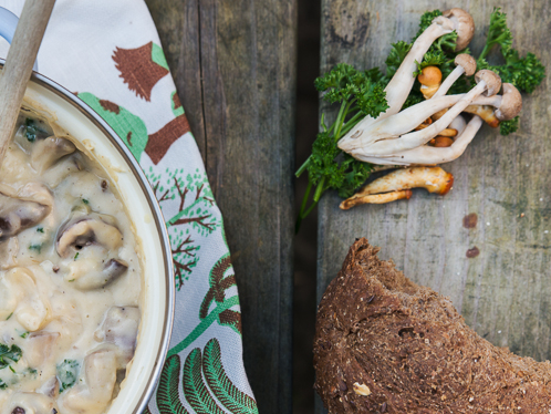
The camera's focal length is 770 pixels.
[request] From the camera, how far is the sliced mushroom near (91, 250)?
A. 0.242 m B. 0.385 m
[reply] B
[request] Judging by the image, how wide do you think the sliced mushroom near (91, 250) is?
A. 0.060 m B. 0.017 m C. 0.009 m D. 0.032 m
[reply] D
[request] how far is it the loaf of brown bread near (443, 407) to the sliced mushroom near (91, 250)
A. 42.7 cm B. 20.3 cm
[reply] B
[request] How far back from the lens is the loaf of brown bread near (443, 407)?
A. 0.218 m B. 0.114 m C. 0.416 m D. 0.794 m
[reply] C
